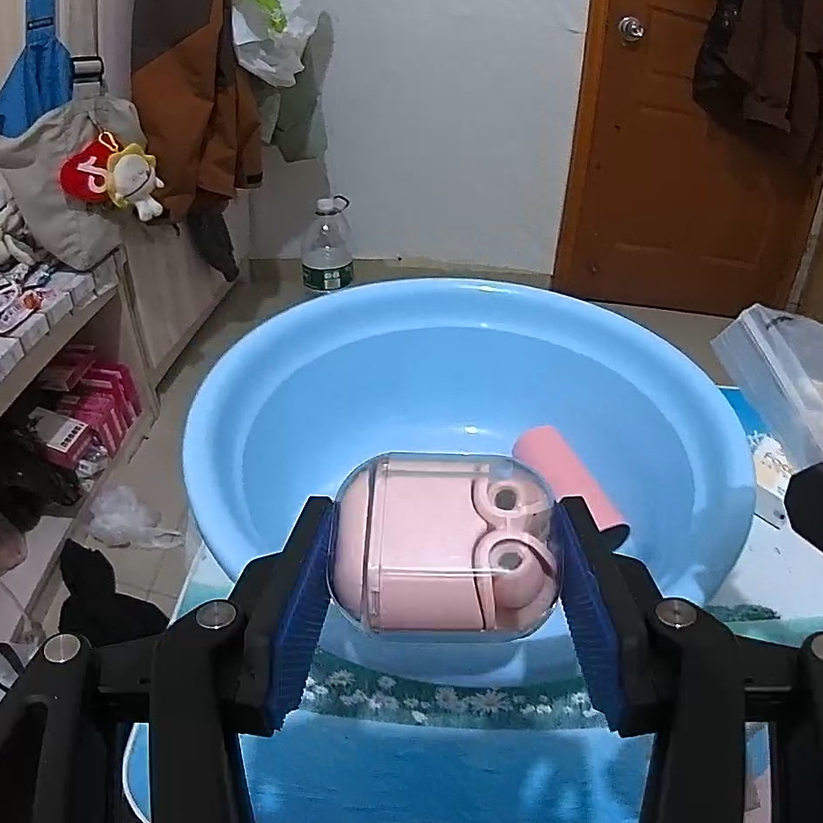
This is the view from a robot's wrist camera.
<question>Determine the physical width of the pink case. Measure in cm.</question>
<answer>Maybe 4.2 cm.</answer>
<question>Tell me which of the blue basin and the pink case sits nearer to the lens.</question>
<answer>The pink case is in front.</answer>
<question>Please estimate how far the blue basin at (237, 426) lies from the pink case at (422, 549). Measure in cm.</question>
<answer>It's about 16.8 cm.</answer>
